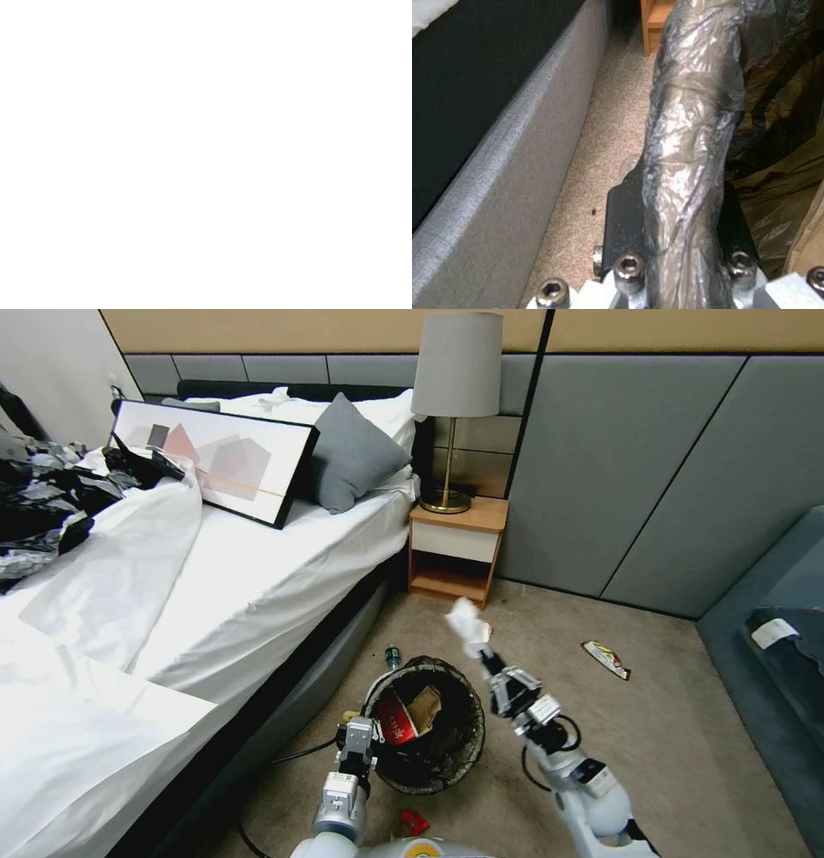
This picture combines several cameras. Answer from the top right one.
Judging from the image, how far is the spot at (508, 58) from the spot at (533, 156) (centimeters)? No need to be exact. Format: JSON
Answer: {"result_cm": 11}
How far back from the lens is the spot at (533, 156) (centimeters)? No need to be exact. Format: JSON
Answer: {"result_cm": 57}
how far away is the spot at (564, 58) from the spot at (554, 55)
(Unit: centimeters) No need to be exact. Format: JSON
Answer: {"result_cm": 3}
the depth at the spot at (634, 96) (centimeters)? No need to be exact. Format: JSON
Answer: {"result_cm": 87}
